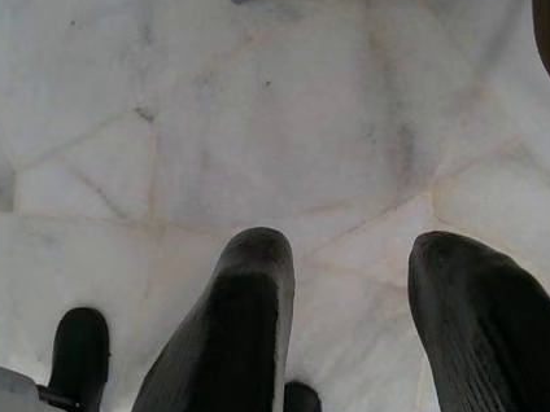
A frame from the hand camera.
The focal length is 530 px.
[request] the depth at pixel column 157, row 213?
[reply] ~72.2 centimetres
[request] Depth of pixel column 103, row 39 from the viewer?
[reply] ~79.0 centimetres
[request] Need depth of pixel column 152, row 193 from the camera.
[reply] ~72.8 centimetres
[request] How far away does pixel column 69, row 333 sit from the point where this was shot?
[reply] ~67.1 centimetres
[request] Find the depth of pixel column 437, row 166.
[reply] ~71.1 centimetres
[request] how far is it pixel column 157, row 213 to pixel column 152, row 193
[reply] ~2.9 centimetres
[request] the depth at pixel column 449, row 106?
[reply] ~72.8 centimetres
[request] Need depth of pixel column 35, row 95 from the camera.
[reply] ~77.7 centimetres
